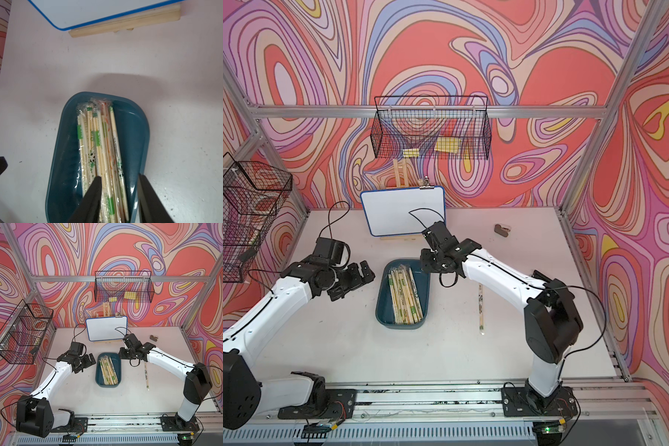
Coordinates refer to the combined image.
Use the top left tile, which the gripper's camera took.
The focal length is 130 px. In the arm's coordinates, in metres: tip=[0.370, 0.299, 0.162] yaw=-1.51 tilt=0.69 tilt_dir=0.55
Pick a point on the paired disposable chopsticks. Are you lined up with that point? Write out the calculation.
Paired disposable chopsticks: pixel (101, 142)
Spot straight below the gripper: (151, 151)
Offset right in the image ≈ -0.090 m
Offset up in the image ≈ 0.013 m
Image right, in the arm's axes = (cos(yaw), sin(yaw)) = (cos(-1.51), sin(-1.51)) = (0.061, -0.998)
Image up, in the arm's axes = (-sin(yaw), cos(yaw)) = (0.998, 0.061)
Move = offset right * image right + offset up * image up = -0.090 * (0.061, -0.998) + 0.013 * (0.998, 0.061) = (0.007, 0.091) m
Target = tip + move = (0.370, 0.299) + (0.007, 0.091) = (0.377, 0.390) m
Distance to move = sqrt(0.007^2 + 0.091^2) = 0.091 m
Lined up (within 0.02 m)? 0.091 >= 0.02, so no
